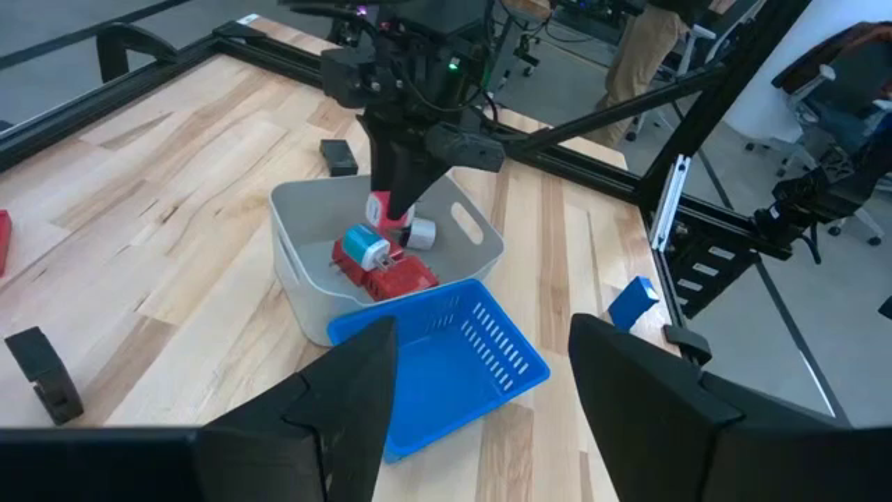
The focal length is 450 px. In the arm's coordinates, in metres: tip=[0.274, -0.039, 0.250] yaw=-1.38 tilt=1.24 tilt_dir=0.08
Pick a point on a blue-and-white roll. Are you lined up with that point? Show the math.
Blue-and-white roll: at (365, 248)
Spot straight below the gripper: below the picture
Gap right in the picture ~ -0.028 m
Gap up in the picture ~ 0.249 m
Picture right, in the arm's axes = (cos(yaw), sin(yaw)) = (cos(-1.38), sin(-1.38)) = (0.190, -0.982)
Picture up, in the arm's axes = (-sin(yaw), cos(yaw)) = (0.982, 0.190)
Move = gap right * picture right + gap up * picture up = -0.028 * (0.190, -0.982) + 0.249 * (0.982, 0.190) = (0.239, 0.075) m
Goal = tip + move = (0.274, -0.039) + (0.239, 0.075) = (0.513, 0.036) m
Length of the move = sqrt(0.239**2 + 0.075**2) = 0.250 m
Lined up (within 0.02 m)? 0.250 >= 0.02, so no
